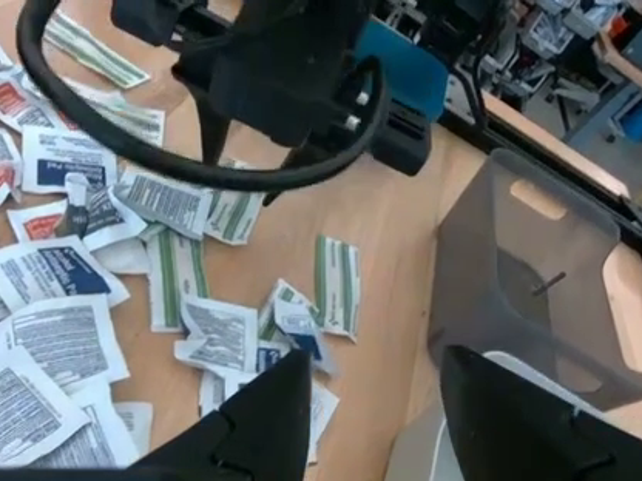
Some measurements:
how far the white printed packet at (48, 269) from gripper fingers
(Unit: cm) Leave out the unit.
20.6
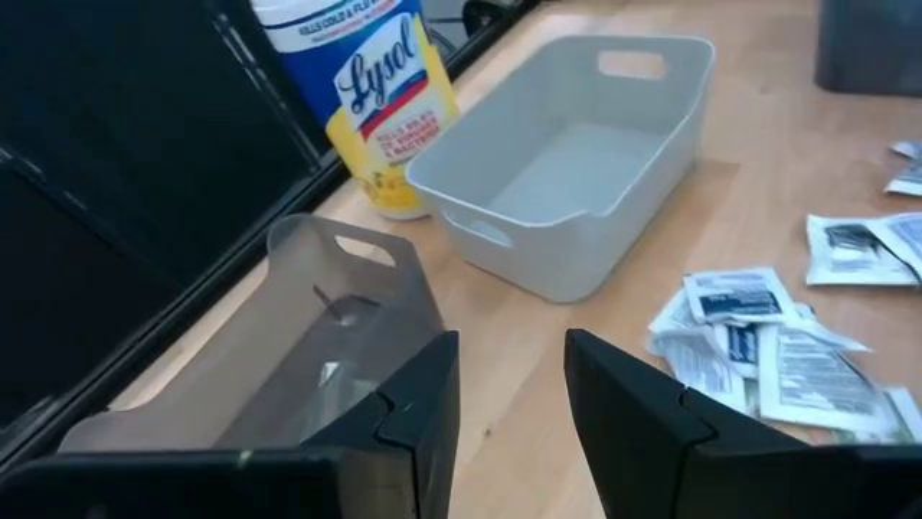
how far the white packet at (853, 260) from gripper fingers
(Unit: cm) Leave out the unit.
24.4
